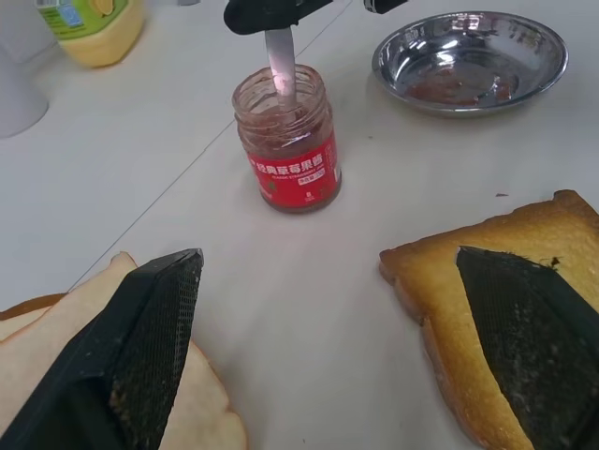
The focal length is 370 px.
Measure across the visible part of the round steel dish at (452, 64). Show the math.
Actual span ≈ 13.9 cm
Edge pixels: (372, 64), (566, 64)
Span in pixels = 566 - 372 = 194 px
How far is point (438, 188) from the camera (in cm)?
23.9
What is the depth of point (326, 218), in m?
0.24
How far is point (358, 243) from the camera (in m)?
0.23
